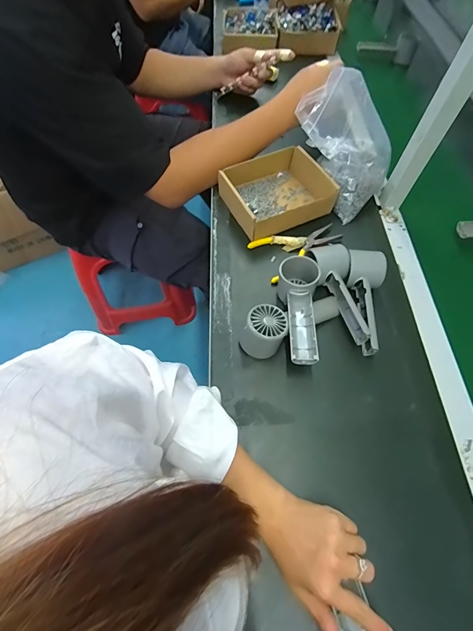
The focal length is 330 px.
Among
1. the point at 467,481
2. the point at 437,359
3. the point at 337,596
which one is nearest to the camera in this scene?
the point at 337,596

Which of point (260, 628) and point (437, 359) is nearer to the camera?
point (260, 628)

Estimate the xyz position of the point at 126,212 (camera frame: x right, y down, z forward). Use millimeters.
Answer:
(-251, -234, 745)

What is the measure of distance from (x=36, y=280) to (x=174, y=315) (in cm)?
80.5

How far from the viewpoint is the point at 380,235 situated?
56.9cm

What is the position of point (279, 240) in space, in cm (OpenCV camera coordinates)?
(7.2, -12.5, 54.5)

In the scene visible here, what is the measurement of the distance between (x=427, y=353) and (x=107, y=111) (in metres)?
0.62

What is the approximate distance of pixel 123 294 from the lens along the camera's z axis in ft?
4.72

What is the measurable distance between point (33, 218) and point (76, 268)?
7.90 inches

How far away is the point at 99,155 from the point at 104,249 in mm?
288

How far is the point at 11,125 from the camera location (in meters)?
0.61

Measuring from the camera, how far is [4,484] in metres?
0.12

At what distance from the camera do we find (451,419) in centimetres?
41.7

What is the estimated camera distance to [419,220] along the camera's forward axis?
25.17 inches

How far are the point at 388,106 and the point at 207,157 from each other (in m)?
0.73

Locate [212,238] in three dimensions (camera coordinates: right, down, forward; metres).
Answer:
(-0.041, -0.133, 0.558)

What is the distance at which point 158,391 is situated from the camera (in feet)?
1.08

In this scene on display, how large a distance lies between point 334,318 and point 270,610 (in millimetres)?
357

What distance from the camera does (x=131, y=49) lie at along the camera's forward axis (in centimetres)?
77.8

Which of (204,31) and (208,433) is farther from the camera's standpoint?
(204,31)

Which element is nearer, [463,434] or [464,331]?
[463,434]

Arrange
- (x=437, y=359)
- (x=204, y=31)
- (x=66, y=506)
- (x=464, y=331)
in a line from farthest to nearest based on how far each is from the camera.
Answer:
1. (x=204, y=31)
2. (x=464, y=331)
3. (x=437, y=359)
4. (x=66, y=506)

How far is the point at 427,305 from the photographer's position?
495mm
